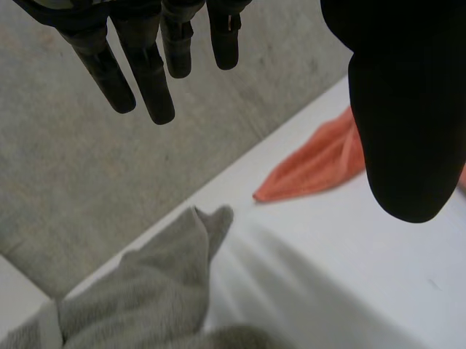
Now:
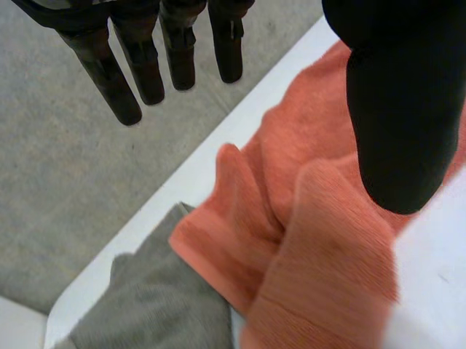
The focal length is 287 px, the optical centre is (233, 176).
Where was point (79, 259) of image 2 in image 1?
[97, 256]
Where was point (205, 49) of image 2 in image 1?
[247, 78]
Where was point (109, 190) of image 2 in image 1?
[138, 194]
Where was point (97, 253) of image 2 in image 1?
[116, 253]
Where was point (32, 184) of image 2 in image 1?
[73, 176]
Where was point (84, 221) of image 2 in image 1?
[109, 219]
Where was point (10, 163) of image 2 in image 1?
[59, 155]
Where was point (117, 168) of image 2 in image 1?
[149, 175]
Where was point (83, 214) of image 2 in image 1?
[110, 212]
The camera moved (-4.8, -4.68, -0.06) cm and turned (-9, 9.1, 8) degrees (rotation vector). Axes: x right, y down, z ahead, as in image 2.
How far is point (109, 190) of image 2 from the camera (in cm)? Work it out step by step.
In image 1: (138, 194)
Lens distortion: small
Corrected for the turn = (138, 194) rotated by (9, -9.1, -8) degrees = (85, 166)
Disparity in x = 85 − 109 = -24 px
Pixels from centre = 85 − 233 = -148 px
Depth = (focal length × move right − pixels from centre × move ahead) ÷ disparity = (287 × (-4.8) − (-148) × (-0.06)) ÷ (-24) = (-1377.6 − 8.88) ÷ (-24) = -1386.48 ÷ (-24) = 57.8 cm
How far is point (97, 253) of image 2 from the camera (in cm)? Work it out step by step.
In image 1: (116, 253)
Lens distortion: small
Corrected for the turn = (116, 253) rotated by (9, -9.1, -8) degrees = (74, 230)
Disparity in x = 74 − 97 = -23 px
Pixels from centre = 74 − 233 = -159 px
Depth = (focal length × move right − pixels from centre × move ahead) ÷ disparity = (287 × (-4.8) − (-159) × (-0.06)) ÷ (-23) = (-1377.6 − 9.54) ÷ (-23) = -1387.14 ÷ (-23) = 60.3 cm
